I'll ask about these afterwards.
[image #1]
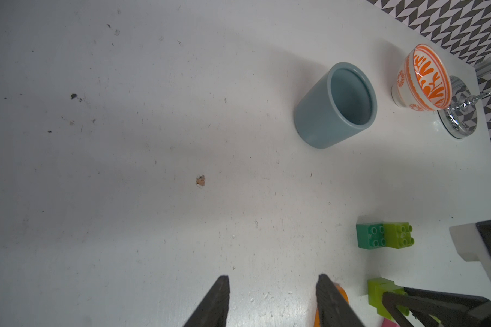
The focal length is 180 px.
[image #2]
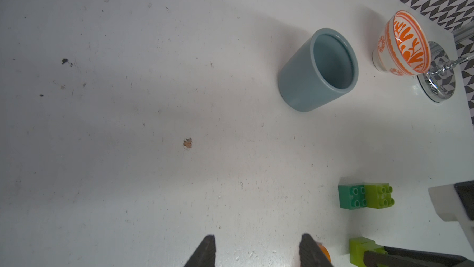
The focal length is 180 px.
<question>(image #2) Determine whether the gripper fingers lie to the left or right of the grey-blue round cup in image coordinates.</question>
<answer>left</answer>
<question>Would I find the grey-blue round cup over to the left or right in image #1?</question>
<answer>right</answer>
